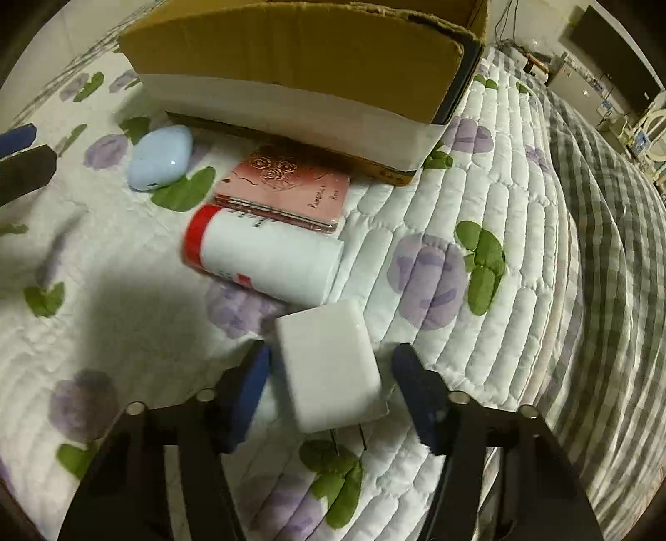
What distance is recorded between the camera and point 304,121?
118mm

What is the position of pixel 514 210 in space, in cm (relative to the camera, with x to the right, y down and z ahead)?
(11.3, -4.3, 12.7)

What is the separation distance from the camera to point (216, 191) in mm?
114

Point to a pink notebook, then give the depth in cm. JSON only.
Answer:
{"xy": [287, 187], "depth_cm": 12.3}

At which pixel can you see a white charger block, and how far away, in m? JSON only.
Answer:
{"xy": [329, 366], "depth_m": 0.101}

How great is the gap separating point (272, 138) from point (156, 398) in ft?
0.566

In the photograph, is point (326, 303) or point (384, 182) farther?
point (384, 182)

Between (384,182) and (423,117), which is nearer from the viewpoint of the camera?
(423,117)

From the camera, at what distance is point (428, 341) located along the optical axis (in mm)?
114

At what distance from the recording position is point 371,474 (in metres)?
0.092

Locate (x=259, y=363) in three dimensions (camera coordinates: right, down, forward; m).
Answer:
(-0.030, 0.034, 0.097)

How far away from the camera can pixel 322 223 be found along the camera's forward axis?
11.6 cm

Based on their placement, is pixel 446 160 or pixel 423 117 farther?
pixel 446 160

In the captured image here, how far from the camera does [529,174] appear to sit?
0.442ft

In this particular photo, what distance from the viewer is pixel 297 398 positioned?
97 mm

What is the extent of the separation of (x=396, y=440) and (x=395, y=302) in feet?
0.221

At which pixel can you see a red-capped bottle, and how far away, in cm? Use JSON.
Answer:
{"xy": [267, 254], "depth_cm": 10.7}

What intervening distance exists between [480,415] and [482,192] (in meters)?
0.128

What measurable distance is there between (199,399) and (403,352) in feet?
0.271

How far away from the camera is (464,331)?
0.368 ft
